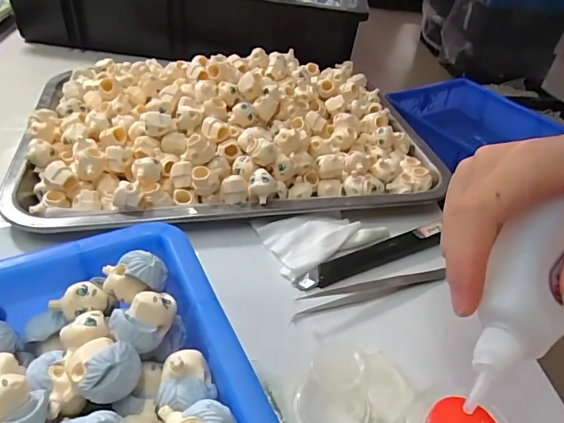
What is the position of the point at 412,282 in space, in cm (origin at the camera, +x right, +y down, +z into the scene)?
(9.0, 4.8, 30.2)

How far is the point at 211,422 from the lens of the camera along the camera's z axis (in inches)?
6.25

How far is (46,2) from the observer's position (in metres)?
0.52

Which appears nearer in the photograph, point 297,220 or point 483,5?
point 297,220

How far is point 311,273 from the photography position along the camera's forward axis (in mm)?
298

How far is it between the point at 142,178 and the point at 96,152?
42mm

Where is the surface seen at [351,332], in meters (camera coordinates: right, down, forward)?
(0.043, 0.073, 0.272)

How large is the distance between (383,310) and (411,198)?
0.11m

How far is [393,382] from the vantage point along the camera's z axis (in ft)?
0.78

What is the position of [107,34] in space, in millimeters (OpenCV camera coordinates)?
(-219, -224, 558)

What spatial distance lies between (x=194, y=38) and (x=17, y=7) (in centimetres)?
21.1

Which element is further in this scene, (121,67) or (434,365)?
(121,67)

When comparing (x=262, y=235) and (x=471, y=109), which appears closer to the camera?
(x=262, y=235)

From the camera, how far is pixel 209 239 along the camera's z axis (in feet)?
1.05

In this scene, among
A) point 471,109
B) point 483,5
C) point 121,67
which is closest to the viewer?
point 121,67

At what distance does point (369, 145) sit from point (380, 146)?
0.051ft

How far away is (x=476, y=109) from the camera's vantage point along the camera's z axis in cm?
87.8

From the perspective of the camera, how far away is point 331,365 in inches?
9.62

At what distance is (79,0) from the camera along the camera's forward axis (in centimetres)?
51.4

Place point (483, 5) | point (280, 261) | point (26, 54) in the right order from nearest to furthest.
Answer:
point (280, 261), point (26, 54), point (483, 5)

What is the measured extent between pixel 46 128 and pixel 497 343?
35.1 centimetres

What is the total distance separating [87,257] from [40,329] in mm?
37

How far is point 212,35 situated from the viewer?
57.6 centimetres
